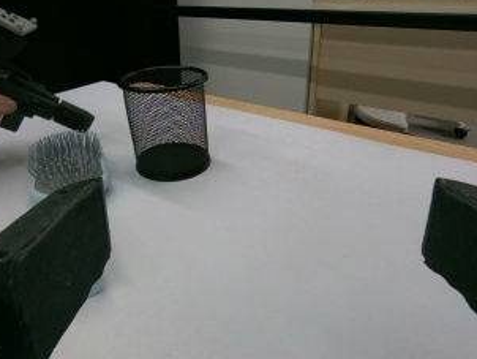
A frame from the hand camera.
Input: If only the left half of the picture were blacked out, would the cup be mostly blacked out too?
Output: yes
Input: After flipping this image so left swaps with right, is the cup on the left or right?
Output: right
